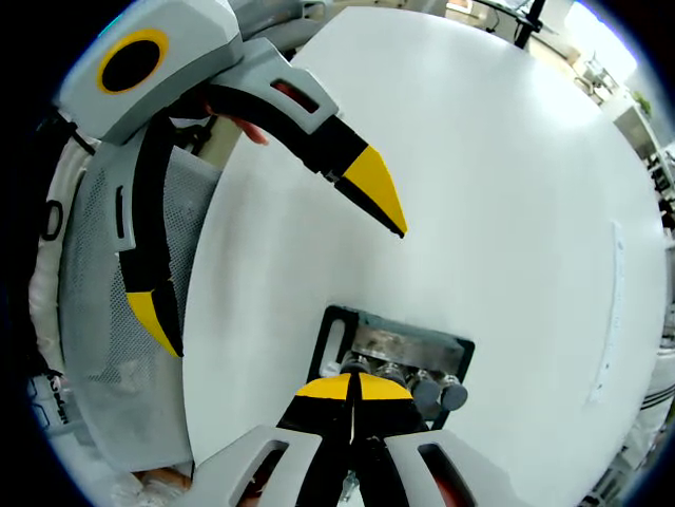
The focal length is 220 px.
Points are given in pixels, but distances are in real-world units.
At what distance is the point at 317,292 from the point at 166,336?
0.427 ft

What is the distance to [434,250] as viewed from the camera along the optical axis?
0.190m

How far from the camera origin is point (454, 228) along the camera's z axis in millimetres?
190

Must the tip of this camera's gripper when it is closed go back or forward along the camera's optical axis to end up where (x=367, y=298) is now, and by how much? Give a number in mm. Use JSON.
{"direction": "forward", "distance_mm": 66}

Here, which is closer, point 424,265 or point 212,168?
point 424,265

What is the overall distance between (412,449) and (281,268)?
0.181 m

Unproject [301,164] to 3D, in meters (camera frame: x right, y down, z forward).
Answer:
(-0.047, -0.106, 0.209)

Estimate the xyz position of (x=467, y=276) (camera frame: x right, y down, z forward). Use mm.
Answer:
(110, 8, 185)

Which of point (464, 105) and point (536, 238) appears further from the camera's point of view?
point (464, 105)

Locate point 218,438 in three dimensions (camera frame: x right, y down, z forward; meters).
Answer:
(-0.167, 0.222, 0.190)

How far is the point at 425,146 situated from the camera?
200 mm

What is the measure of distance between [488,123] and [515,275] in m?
0.191

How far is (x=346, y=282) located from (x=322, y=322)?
0.041m

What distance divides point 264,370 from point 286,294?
8.1cm

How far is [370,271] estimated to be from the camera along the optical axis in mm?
193

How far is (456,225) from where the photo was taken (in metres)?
0.190

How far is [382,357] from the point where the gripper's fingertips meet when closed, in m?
0.026

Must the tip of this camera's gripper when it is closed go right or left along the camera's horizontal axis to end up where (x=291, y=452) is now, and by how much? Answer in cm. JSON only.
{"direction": "left", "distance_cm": 1.9}

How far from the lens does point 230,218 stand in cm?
21.1

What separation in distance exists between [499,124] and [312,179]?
25.2 cm

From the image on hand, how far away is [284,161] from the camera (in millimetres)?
211

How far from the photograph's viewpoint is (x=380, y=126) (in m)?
0.206

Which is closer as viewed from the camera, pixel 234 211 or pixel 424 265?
pixel 424 265

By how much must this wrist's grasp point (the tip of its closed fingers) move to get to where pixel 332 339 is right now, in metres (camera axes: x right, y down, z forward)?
(-0.017, 0.001, 0.064)

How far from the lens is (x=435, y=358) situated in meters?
0.140
